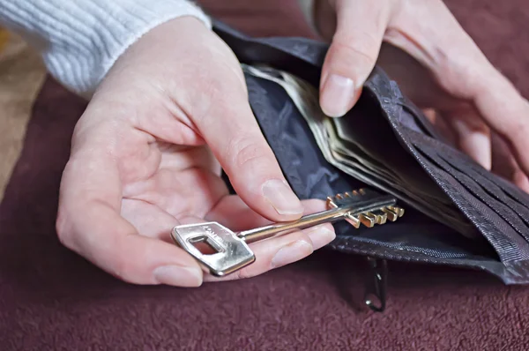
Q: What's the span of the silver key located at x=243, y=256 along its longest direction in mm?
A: 79
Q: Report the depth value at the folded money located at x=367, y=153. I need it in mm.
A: 339
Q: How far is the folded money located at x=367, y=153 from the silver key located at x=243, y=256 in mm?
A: 97
